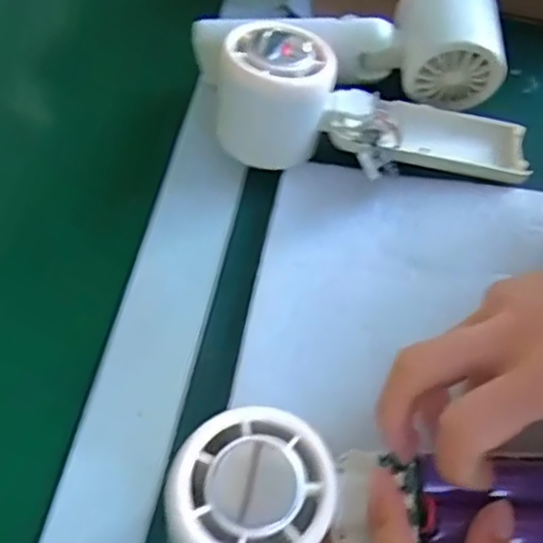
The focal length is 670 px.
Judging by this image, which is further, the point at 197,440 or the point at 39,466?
the point at 39,466

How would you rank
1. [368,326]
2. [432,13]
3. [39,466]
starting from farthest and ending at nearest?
1. [39,466]
2. [432,13]
3. [368,326]

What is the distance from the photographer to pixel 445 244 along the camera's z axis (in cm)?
32.7

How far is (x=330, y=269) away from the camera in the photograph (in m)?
0.326

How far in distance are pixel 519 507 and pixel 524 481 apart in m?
0.010

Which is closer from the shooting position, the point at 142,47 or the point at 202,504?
the point at 202,504

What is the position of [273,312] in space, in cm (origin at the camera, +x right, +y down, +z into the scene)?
(0.2, 1.9, 32.0)

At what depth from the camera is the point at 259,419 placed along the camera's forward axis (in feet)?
0.783

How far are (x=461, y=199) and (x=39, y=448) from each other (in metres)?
0.540

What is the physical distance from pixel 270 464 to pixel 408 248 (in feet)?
0.464

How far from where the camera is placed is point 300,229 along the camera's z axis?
0.337 meters

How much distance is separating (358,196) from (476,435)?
161mm

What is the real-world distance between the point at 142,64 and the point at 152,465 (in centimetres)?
61.5

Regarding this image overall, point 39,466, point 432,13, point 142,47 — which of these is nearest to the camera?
point 432,13

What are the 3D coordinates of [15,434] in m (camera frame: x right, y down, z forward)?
(-0.251, 0.163, 0.699)

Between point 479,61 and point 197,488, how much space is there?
0.257 m

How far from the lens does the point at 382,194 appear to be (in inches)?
13.54

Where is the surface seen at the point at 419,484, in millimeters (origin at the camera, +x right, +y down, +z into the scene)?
(58, 83, 254)

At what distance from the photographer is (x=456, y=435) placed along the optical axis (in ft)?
0.729

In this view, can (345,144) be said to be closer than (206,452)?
No

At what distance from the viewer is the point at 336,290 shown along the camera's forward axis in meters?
0.323

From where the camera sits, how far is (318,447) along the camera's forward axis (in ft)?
0.774

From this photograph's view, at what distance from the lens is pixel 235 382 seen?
30.8 centimetres
